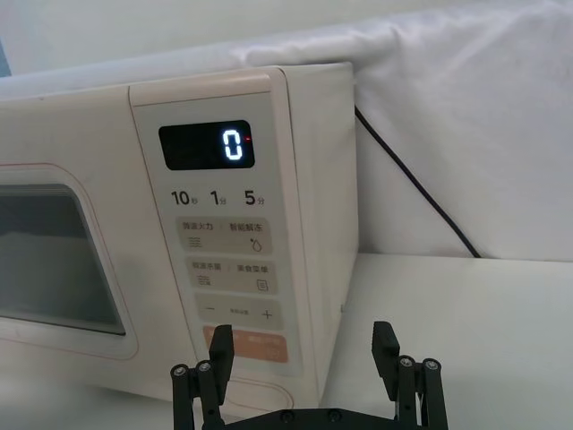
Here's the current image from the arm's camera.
Do you know how wide the display near (x=211, y=145) is in centimetres? Leave out the unit.
2.3
